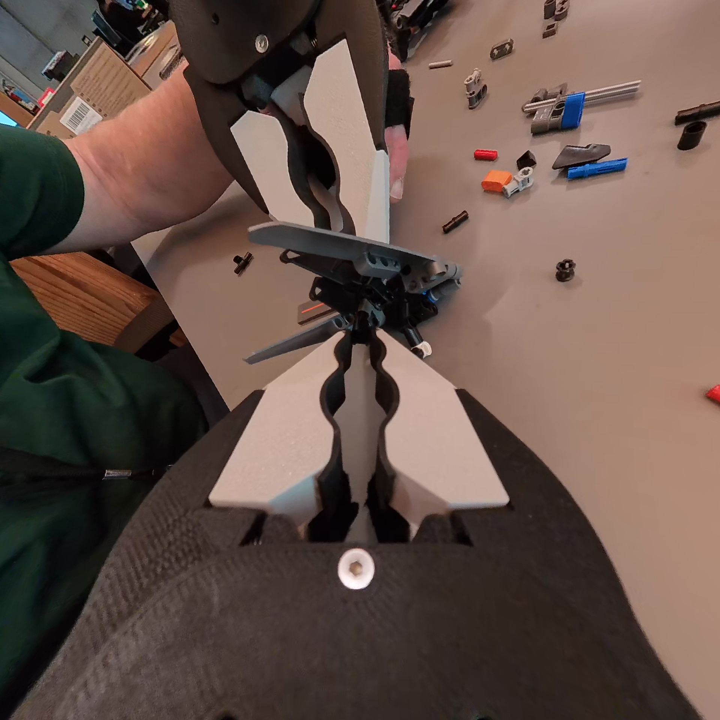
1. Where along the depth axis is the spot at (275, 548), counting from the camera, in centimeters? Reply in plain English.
The estimated depth of the spot at (275, 548) from the camera is 5.2 centimetres.
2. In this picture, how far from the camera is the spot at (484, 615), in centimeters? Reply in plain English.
Along the camera's viewing axis, the spot at (484, 615) is 4.5 centimetres out.
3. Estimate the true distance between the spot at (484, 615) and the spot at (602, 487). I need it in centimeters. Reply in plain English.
The spot at (484, 615) and the spot at (602, 487) sit about 9.8 centimetres from each other.
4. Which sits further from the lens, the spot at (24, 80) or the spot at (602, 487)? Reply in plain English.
Depth comparison of the spot at (602, 487) and the spot at (24, 80): the farther is the spot at (24, 80).
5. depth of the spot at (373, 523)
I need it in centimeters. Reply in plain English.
The spot at (373, 523) has a depth from the camera of 14.6 centimetres.
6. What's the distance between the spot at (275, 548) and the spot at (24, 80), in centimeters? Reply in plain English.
A straight line from the spot at (275, 548) to the spot at (24, 80) would be 727.4 centimetres long.
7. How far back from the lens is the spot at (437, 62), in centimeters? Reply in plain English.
The picture puts the spot at (437, 62) at a depth of 26.0 centimetres.
